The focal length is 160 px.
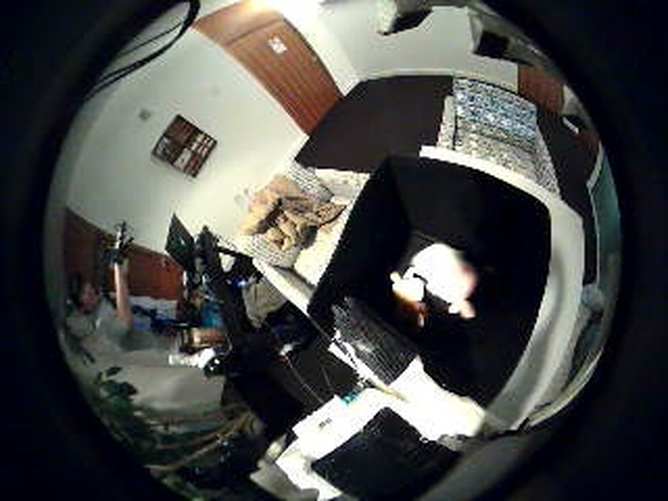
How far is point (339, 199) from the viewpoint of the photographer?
103.9 cm

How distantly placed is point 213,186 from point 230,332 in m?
1.949

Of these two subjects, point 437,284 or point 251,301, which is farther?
point 251,301

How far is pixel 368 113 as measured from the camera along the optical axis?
1.928 m

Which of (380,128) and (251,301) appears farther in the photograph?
(380,128)

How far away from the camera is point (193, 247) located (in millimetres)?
819

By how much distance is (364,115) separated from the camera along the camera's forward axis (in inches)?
76.69

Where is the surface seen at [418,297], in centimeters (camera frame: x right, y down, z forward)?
(20.5, 11.9, 33.1)

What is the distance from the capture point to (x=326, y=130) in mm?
2240

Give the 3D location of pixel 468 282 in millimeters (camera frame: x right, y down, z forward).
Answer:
(260, 68, 233)

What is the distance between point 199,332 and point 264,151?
238.3 cm

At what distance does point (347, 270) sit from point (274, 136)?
8.601 feet

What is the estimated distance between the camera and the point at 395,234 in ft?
1.154

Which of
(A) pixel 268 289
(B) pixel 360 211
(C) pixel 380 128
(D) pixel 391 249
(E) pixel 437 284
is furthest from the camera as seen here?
(C) pixel 380 128

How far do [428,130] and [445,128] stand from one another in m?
1.115

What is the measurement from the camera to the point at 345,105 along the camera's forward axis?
229.1cm

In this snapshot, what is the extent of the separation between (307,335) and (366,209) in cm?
112.5

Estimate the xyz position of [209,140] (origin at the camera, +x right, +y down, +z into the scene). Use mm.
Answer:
(-1491, -1304, 1375)

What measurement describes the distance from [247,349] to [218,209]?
1.958 meters

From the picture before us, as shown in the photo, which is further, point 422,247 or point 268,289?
point 268,289

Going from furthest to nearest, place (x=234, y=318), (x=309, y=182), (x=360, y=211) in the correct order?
1. (x=309, y=182)
2. (x=234, y=318)
3. (x=360, y=211)

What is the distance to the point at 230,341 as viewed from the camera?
53.7 centimetres

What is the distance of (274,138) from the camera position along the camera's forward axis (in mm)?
2026
